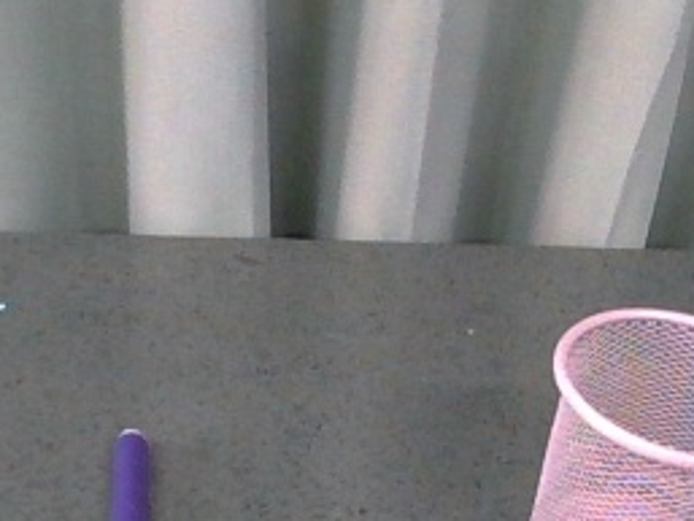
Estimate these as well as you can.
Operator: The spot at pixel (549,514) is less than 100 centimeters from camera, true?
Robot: yes
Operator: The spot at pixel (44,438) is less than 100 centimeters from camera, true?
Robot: yes
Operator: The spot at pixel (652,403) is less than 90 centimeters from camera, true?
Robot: yes
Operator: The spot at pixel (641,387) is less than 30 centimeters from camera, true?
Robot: no
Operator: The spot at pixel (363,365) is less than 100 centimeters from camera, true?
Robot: yes
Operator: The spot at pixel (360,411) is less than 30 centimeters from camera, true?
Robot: no
